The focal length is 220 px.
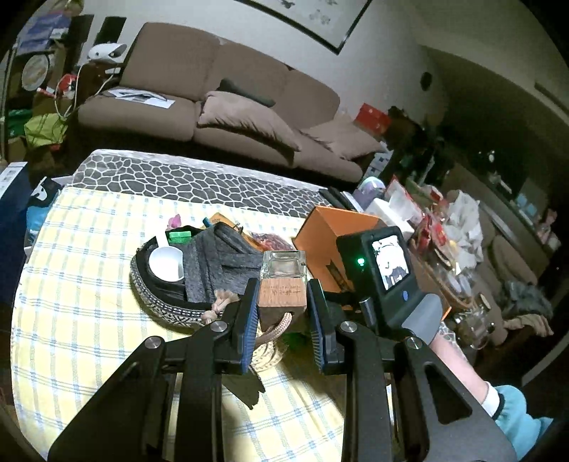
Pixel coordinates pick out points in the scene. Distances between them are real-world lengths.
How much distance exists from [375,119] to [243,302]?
2459mm

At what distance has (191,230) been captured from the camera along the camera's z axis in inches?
10.30

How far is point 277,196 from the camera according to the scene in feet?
1.906

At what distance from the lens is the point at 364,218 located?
49.9cm

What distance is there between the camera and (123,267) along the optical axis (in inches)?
8.98

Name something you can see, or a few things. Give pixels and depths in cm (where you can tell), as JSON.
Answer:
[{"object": "wooden cap", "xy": [283, 297], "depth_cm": 10.3}, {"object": "small glass bottle", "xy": [283, 265]}, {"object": "woven basket", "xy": [157, 302], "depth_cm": 17.8}, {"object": "yellow checked tablecloth", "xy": [78, 277]}, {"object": "grey cloth", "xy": [217, 270], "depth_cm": 21.2}]

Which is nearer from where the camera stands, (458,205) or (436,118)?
(458,205)

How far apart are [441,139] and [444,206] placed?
2938 mm

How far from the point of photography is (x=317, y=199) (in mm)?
693

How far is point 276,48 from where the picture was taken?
1336 mm

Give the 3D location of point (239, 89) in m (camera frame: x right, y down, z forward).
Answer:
(-0.255, -0.832, 1.099)

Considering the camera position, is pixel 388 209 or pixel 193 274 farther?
pixel 388 209

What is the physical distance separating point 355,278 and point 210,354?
140 millimetres

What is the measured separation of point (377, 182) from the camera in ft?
2.696

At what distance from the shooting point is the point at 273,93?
1421 mm

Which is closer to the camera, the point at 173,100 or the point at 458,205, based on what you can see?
the point at 173,100

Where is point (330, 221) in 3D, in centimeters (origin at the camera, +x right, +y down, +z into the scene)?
(10.0, -1.6, 44.9)

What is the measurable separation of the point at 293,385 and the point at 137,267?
0.221 m
